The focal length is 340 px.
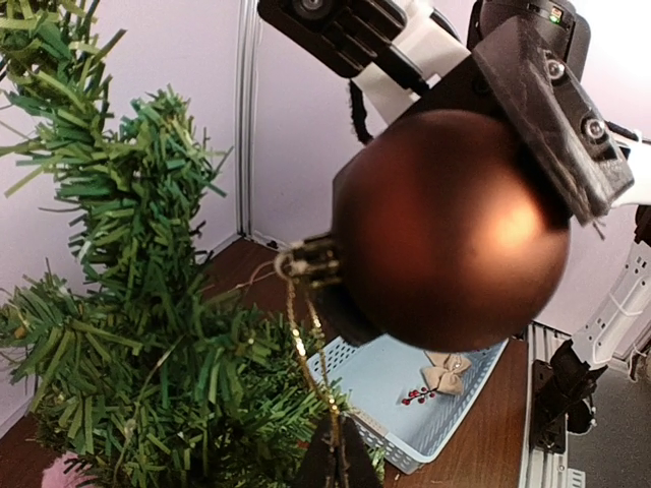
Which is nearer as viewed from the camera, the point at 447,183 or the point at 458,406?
the point at 447,183

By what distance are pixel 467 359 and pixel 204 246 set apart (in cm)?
59.9

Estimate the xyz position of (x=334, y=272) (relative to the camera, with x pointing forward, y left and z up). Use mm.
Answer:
(63, 0, -3)

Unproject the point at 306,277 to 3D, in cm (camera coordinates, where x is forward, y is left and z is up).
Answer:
(6.4, 0.5, -0.4)

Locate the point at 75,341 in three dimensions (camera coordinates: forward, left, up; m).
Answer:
(0.066, 0.063, -0.021)

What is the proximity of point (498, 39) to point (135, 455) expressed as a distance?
0.158m

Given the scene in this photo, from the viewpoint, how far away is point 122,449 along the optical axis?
0.248 ft

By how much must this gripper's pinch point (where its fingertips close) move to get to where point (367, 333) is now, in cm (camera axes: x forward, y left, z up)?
(-2.4, -0.6, 3.6)

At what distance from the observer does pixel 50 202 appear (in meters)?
0.373

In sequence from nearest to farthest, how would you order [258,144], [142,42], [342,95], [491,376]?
[142,42] → [491,376] → [342,95] → [258,144]

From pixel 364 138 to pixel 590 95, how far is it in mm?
511

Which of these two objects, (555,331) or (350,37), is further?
(555,331)

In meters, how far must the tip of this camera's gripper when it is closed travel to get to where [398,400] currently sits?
0.445

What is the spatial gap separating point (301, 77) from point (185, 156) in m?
0.620

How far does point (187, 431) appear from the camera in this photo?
0.304ft

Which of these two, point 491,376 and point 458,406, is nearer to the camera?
point 458,406

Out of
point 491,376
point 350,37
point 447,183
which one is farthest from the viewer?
point 491,376

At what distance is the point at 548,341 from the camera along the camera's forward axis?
627 mm

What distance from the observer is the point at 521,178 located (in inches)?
1.74

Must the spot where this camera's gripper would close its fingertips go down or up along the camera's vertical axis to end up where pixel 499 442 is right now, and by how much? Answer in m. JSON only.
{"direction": "down", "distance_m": 0.240}

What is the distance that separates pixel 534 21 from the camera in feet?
0.429

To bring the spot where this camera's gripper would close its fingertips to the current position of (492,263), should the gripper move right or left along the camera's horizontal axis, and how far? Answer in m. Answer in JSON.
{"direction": "right", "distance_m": 0.022}

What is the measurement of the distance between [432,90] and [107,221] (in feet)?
0.354

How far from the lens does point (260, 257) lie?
760 mm

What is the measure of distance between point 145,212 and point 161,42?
1.823ft

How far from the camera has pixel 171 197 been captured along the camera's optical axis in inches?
3.64

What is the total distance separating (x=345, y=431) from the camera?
0.081 meters
